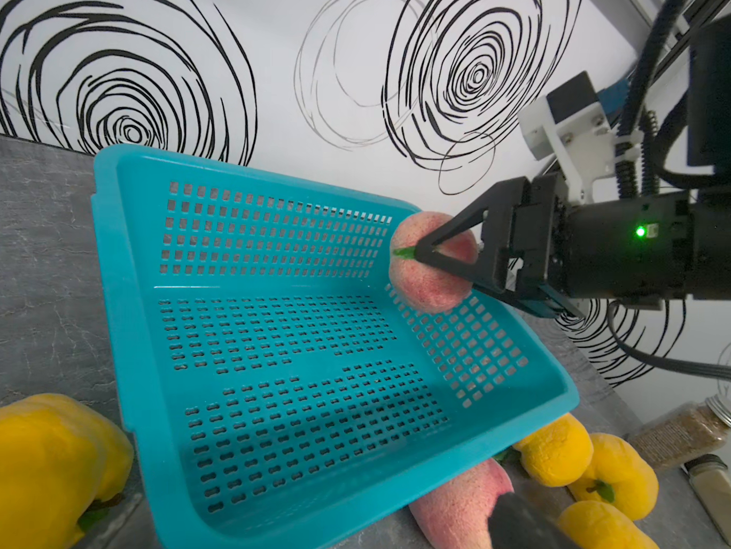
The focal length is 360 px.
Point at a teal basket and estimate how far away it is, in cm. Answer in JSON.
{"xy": [310, 403], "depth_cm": 30.8}
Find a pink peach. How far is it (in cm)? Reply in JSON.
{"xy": [452, 512], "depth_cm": 24.0}
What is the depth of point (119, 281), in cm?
17.6
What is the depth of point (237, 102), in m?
0.462
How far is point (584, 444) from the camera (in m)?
0.334
